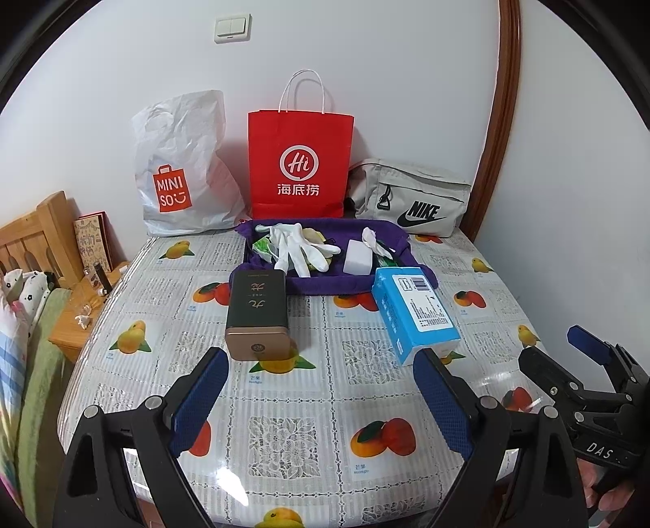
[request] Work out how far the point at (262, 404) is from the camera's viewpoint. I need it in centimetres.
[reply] Around 27.4 centimetres.
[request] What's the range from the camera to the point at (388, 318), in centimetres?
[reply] That's 37.3 centimetres.
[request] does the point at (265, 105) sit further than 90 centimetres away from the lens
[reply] No
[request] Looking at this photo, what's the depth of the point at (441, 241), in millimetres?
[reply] I'd estimate 630 millimetres.
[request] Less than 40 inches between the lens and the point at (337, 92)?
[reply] Yes
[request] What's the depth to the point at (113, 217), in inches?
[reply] It's roughly 23.7 inches from the lens.
